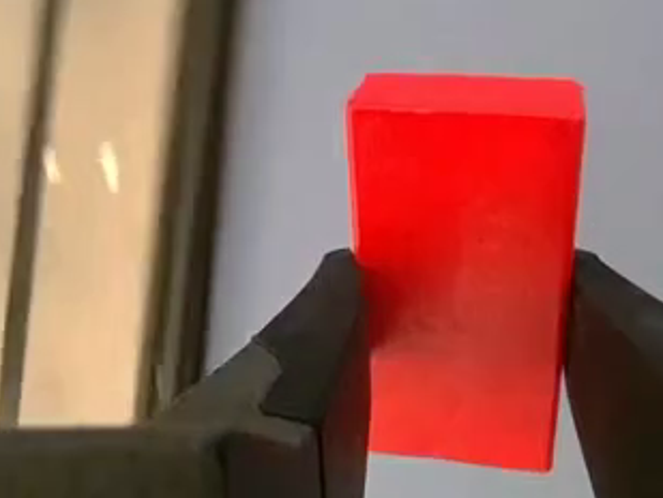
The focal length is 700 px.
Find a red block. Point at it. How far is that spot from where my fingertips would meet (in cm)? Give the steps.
Where the fingertips would meet: pixel (469, 295), depth ≈ 11.0 cm
Red block: pixel (468, 142), depth ≈ 8.9 cm
Forward = object depth - fingertip depth = 8.9 - 11.0 = -2.1 cm
Right of the fingertips ≈ -0.2 cm
Down from the fingertips ≈ -2.3 cm
Straight-line distance = √(forward² + right² + down²) = √((-2.1)² + (-0.2)² + (-2.3)²) = 3.1 cm
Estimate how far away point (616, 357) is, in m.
0.08
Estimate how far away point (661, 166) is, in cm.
22.7
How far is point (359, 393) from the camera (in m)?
0.08
